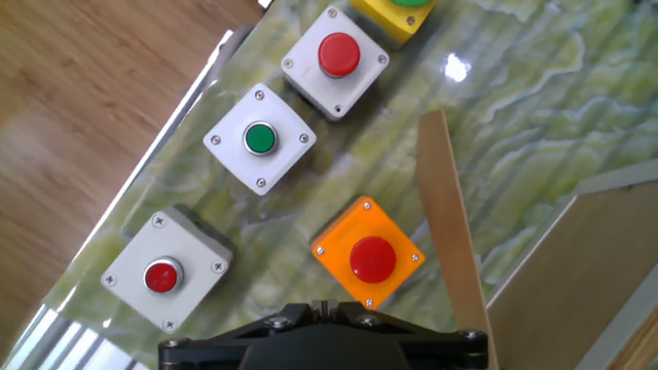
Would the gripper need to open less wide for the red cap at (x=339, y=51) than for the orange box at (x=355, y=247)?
yes
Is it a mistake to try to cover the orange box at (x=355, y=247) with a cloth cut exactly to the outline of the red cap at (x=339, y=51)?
yes
